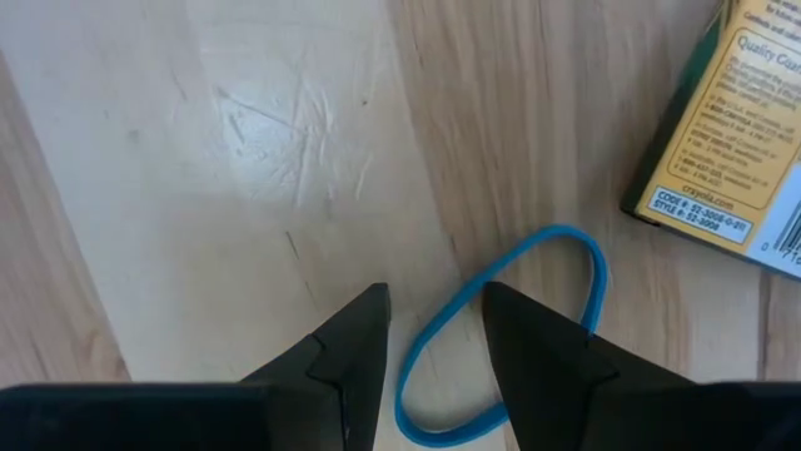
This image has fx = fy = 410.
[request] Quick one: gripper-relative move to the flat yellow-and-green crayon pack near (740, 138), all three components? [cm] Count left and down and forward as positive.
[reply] [-6.0, -4.5, -1.1]
